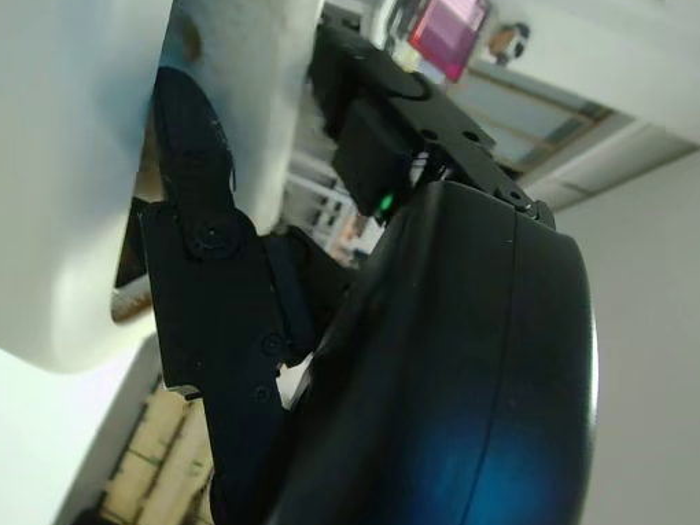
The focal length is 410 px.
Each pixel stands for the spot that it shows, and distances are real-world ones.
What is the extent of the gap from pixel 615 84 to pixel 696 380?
2127 mm

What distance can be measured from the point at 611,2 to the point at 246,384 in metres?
3.611

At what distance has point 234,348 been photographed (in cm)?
7.3

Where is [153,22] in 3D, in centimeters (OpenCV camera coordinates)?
(-4.0, -4.9, 8.1)

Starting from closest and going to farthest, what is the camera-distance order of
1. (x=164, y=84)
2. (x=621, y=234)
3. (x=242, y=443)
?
1. (x=242, y=443)
2. (x=164, y=84)
3. (x=621, y=234)

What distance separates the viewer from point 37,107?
7.7 centimetres

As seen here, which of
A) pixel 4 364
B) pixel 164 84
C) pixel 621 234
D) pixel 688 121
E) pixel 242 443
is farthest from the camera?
pixel 621 234

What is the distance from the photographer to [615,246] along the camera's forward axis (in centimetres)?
403.4

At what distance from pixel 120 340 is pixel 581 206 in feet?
18.173

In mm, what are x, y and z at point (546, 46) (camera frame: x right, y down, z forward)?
(1451, -1606, 3298)

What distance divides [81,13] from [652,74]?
3934mm

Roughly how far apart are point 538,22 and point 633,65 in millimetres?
716

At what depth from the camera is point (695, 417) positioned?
2.554 metres

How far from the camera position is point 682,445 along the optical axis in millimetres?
2536

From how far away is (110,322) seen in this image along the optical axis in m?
0.112

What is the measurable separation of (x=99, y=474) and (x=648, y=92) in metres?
4.727

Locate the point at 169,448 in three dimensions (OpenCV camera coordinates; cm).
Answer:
(-130.5, 135.2, 282.0)

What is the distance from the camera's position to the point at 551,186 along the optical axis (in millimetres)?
4932

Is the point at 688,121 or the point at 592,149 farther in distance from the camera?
the point at 592,149

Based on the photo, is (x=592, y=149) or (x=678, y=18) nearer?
(x=678, y=18)

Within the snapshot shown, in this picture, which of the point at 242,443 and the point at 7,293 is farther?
the point at 7,293

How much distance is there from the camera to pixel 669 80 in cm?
311.3

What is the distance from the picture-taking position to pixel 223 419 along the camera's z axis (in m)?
0.068
